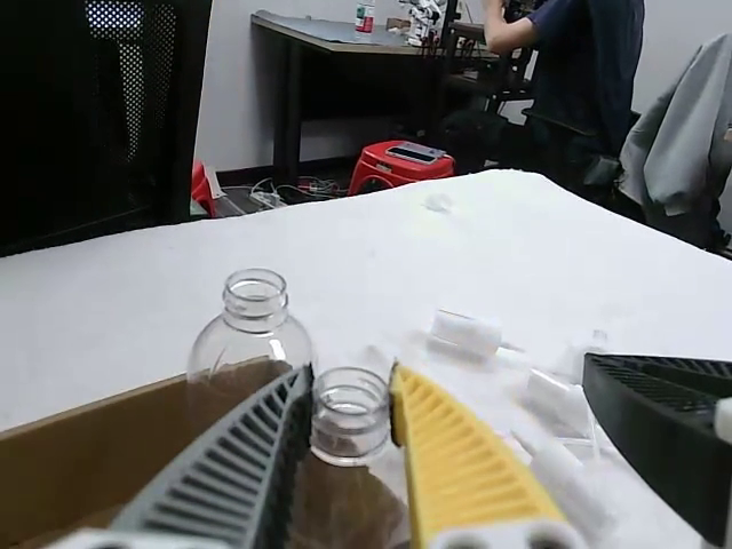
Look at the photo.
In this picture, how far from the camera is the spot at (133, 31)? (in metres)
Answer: That's 0.426 m.
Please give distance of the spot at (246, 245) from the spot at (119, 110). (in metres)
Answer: ~0.202 m
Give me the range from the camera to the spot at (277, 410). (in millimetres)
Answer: Around 109 mm.
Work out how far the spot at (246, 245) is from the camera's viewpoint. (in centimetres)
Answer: Looks like 39.4 cm.
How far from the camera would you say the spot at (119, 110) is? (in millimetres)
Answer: I'd estimate 474 mm.
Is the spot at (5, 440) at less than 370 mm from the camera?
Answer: yes
